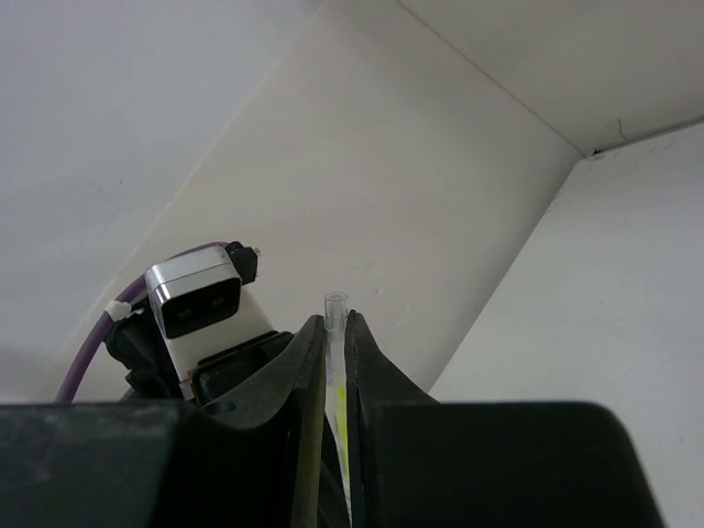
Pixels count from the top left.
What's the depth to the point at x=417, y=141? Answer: Maybe 31.4 in.
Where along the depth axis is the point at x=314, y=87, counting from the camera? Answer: 30.1 in.
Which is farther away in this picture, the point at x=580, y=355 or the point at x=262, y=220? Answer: That would be the point at x=262, y=220.
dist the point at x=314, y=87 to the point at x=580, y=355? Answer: Straight line: 23.5 in.
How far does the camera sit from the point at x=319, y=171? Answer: Roughly 30.2 in.
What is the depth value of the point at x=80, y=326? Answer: The camera is 27.6 in from the point at x=80, y=326.
